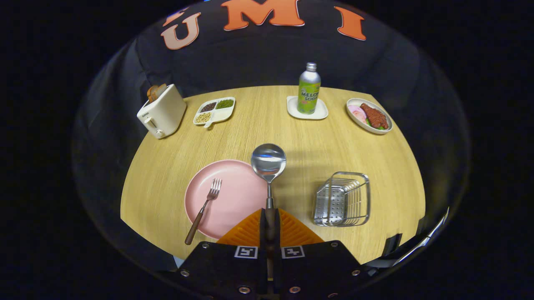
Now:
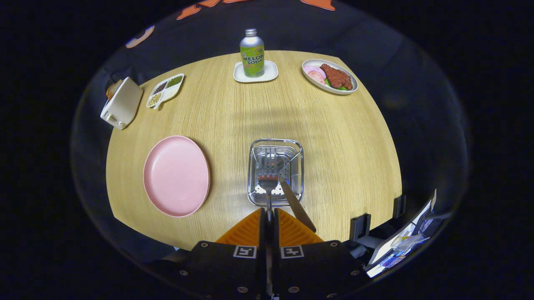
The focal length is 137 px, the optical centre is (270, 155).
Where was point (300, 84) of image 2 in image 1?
[346, 123]
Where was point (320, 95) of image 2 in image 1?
[363, 135]
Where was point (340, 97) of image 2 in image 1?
[379, 136]
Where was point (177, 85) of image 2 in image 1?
[229, 108]
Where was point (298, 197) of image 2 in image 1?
[351, 224]
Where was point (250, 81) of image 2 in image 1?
[303, 118]
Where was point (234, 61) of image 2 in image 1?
[284, 93]
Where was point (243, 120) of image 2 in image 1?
[302, 156]
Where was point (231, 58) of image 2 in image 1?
[281, 90]
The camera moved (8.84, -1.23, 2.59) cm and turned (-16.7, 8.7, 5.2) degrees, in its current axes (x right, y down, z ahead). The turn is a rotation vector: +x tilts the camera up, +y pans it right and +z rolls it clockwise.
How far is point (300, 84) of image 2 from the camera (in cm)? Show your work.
Same point in image 1: (346, 123)
Lens distortion: too large to triangulate
Estimated depth: about 34.3 cm
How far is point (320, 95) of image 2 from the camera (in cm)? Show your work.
Same point in image 1: (363, 135)
Lens distortion: too large to triangulate
Estimated depth: about 33.2 cm
